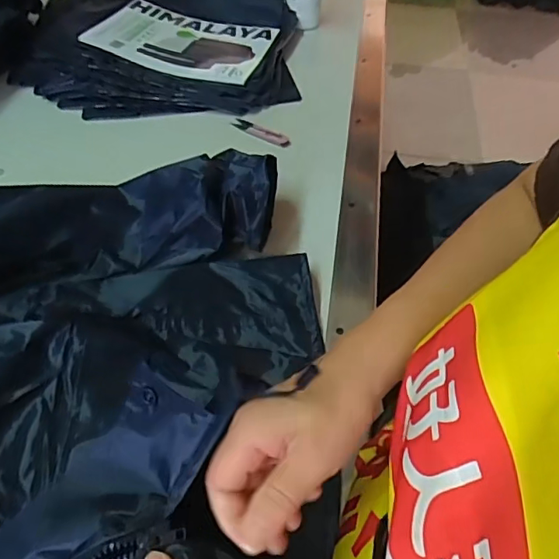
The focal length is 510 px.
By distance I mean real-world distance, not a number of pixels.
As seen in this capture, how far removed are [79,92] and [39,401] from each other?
514 millimetres

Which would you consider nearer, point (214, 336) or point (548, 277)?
point (548, 277)

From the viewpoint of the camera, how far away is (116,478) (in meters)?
0.315

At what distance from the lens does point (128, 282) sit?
54.8 cm

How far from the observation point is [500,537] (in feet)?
0.598

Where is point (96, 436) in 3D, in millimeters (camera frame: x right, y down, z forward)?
(-160, 137, 455)

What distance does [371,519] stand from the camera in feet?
1.057

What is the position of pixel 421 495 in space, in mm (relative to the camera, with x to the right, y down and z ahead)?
(60, 92, 218)

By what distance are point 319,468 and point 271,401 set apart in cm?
4.2

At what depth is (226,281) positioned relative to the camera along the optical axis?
0.540 meters

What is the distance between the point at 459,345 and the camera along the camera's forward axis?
9.32 inches

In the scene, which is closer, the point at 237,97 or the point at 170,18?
the point at 237,97

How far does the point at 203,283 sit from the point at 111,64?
18.57 inches

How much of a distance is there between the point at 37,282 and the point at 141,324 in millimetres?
129

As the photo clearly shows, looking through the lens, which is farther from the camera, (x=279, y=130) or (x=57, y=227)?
(x=279, y=130)

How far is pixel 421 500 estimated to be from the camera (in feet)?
0.712

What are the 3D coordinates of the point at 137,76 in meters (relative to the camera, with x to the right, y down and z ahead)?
(-0.222, -0.318, 0.799)

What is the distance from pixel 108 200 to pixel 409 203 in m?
0.689

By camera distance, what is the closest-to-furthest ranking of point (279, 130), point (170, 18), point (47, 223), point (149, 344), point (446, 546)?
1. point (446, 546)
2. point (149, 344)
3. point (47, 223)
4. point (279, 130)
5. point (170, 18)

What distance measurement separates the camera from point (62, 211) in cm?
55.7

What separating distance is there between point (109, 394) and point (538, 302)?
0.386m

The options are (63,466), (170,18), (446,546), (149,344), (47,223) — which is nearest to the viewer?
(446,546)

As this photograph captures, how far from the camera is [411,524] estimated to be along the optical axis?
218 mm
